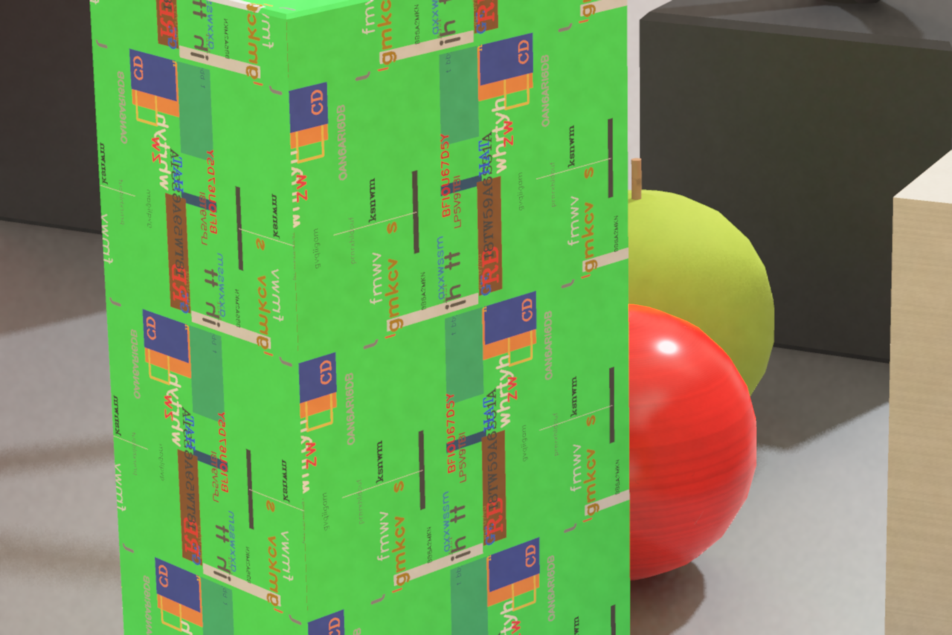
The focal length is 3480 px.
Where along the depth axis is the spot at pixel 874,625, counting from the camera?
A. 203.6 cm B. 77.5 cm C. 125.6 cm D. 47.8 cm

B

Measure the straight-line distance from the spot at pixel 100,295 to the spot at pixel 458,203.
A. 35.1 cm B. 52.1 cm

A

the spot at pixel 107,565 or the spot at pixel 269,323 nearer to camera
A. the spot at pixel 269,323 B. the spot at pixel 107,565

A

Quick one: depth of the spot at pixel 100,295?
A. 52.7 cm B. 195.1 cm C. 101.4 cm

C

